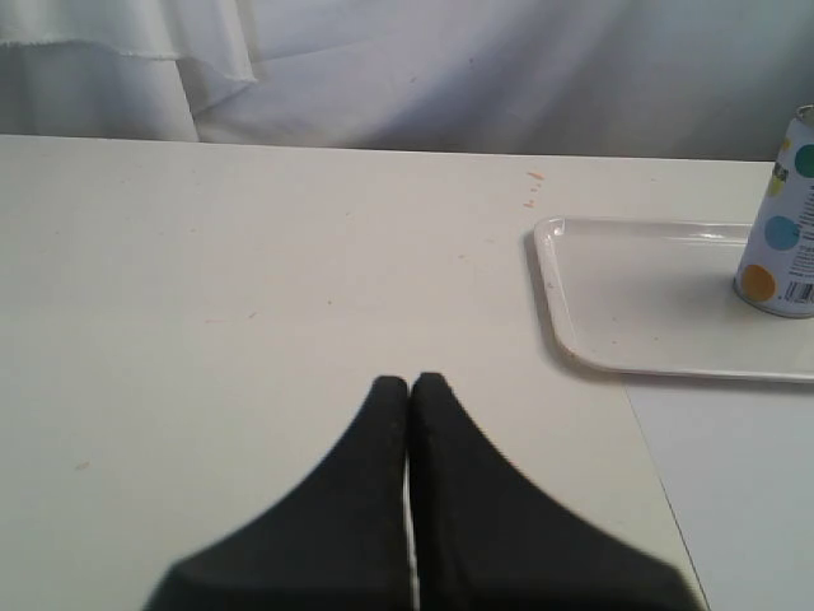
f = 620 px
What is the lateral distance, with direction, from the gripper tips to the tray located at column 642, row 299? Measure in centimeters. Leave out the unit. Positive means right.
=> +17.6
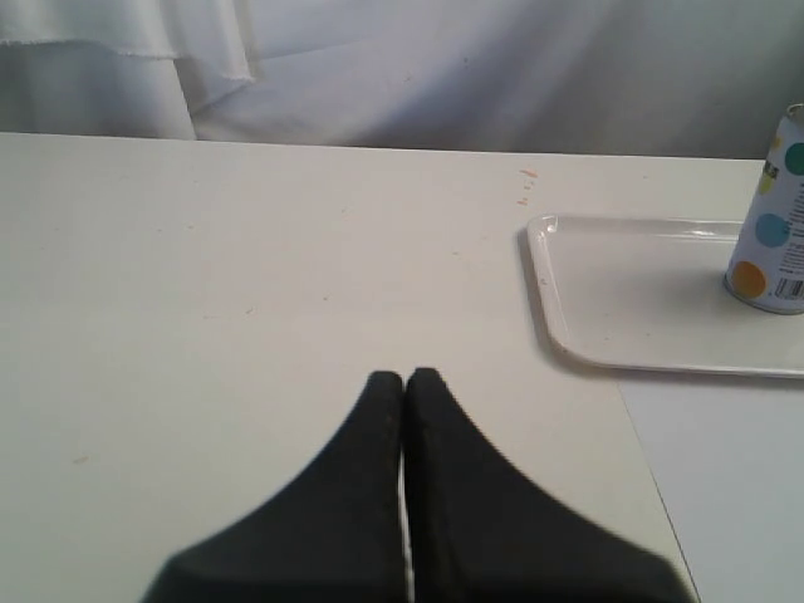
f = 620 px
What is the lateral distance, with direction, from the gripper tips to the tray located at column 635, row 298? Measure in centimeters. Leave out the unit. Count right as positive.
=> +17.5
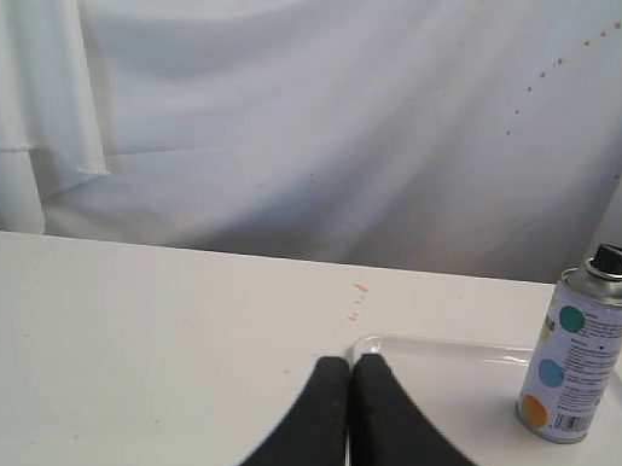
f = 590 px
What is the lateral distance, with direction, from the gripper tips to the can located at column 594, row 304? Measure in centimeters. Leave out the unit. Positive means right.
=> +18.8
